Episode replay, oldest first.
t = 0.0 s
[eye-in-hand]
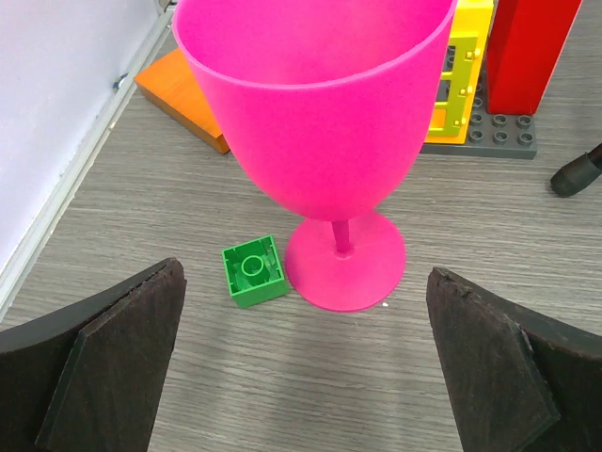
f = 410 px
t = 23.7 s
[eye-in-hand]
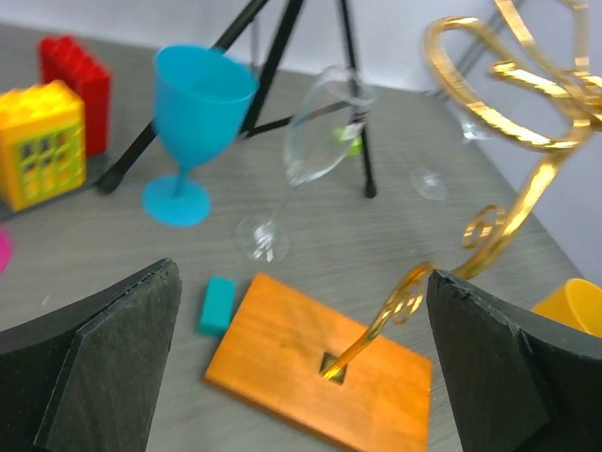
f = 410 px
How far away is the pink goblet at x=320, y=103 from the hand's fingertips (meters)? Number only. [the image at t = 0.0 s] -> 0.07
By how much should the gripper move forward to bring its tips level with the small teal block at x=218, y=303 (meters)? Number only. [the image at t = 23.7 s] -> 0.10
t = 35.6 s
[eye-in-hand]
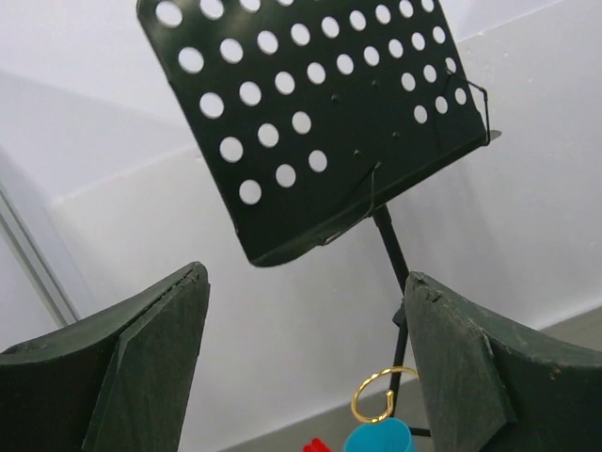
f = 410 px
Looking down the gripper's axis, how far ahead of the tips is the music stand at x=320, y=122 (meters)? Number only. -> 0.28
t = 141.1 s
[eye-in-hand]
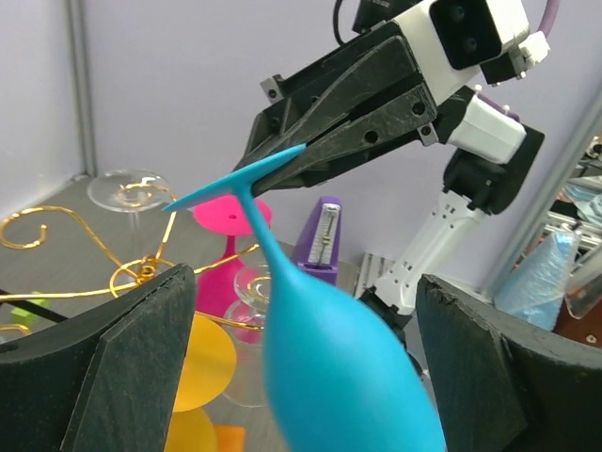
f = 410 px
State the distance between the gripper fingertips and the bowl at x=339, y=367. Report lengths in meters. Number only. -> 0.06
